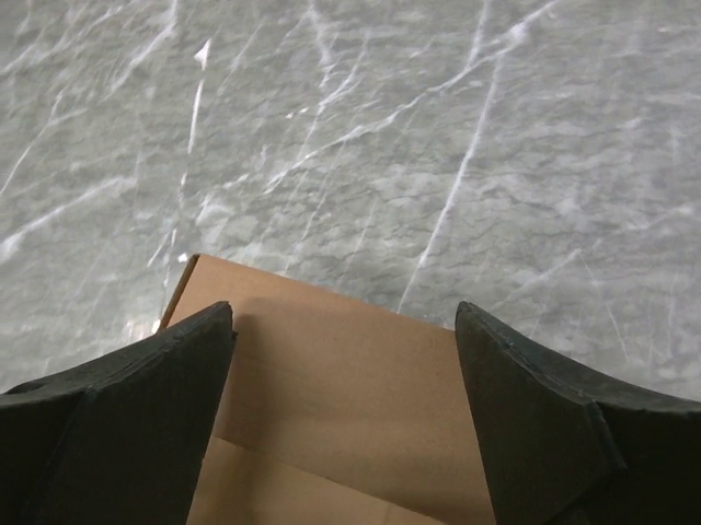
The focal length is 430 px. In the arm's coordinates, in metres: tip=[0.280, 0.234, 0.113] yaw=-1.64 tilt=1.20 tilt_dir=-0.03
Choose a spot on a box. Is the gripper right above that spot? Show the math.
Box: pixel (344, 421)
Where the gripper would land: (345, 317)
Error right in the image: about 0.000 m
Error up in the image: about -0.035 m
Image right, in the arm's axes = (cos(yaw), sin(yaw)) = (cos(-1.64), sin(-1.64)) = (-0.069, -0.998)
Image up, in the arm's axes = (-sin(yaw), cos(yaw)) = (0.998, -0.069)
Move = error right * image right + error up * image up = 0.000 * (-0.069, -0.998) + (-0.035) * (0.998, -0.069) = (-0.035, 0.002) m
New position = tip + move = (0.280, 0.234) + (-0.035, 0.002) = (0.245, 0.236) m
Distance to move = sqrt((-0.035)^2 + 0.002^2) = 0.035 m
Lined up (within 0.02 m)? 0.035 >= 0.02, so no
